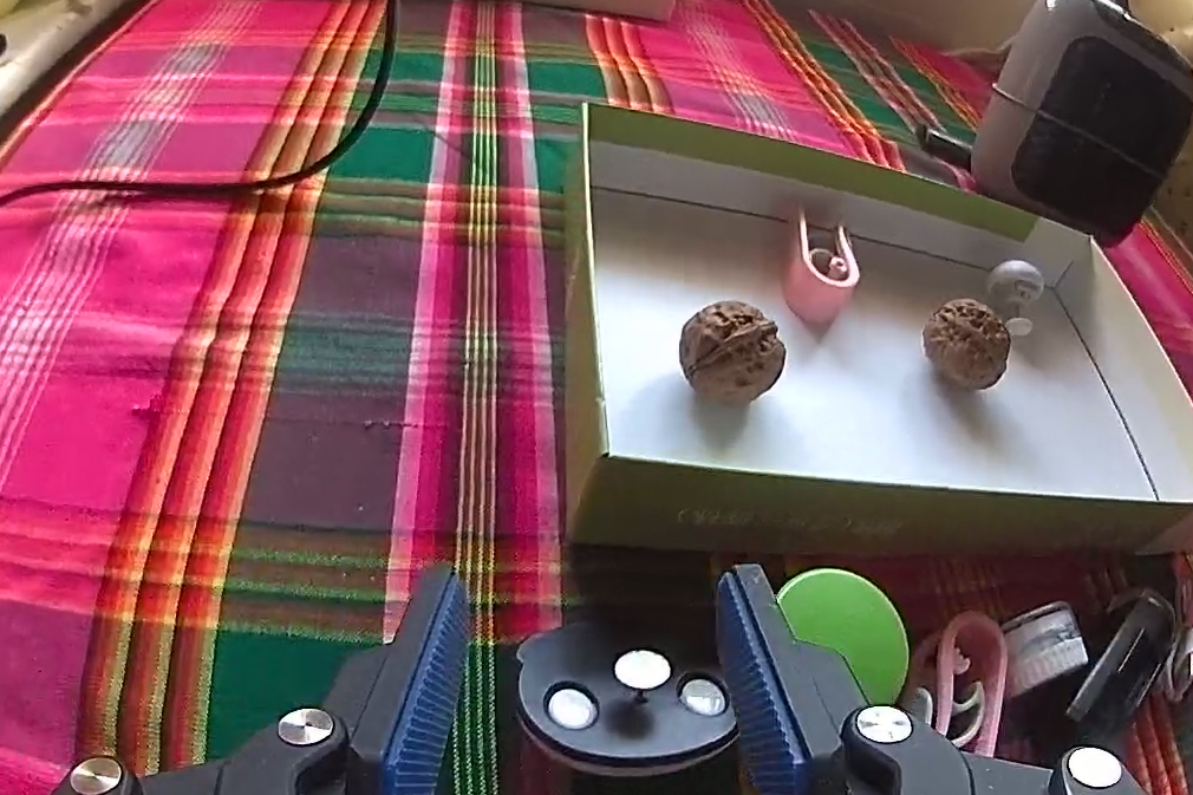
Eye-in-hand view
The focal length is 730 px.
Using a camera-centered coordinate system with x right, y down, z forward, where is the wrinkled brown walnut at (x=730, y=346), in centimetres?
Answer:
(3.7, -1.4, 18.8)
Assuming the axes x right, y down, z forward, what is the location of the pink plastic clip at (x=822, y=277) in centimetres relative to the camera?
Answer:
(7.5, -4.0, 22.4)
